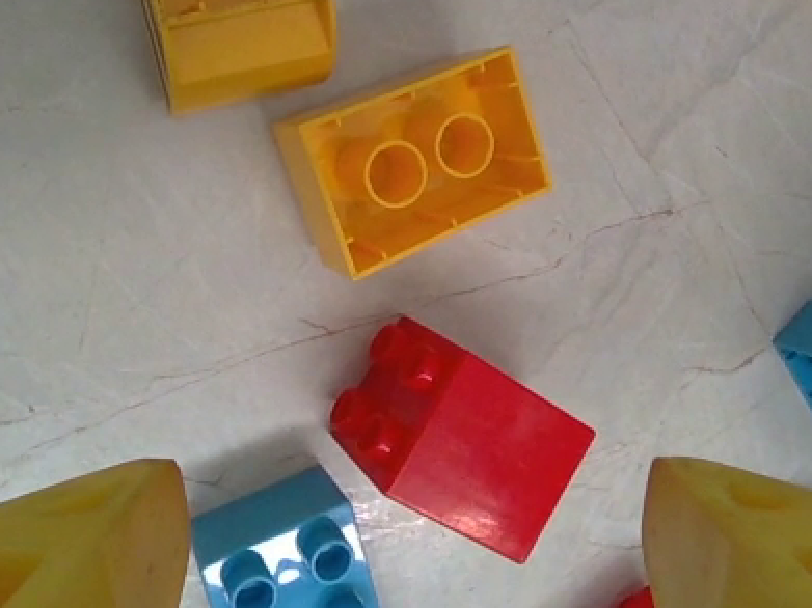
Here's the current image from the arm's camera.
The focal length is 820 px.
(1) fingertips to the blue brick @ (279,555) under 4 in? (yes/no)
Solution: Yes.
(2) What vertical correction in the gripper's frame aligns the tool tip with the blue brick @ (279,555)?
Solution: 2.4 in down.
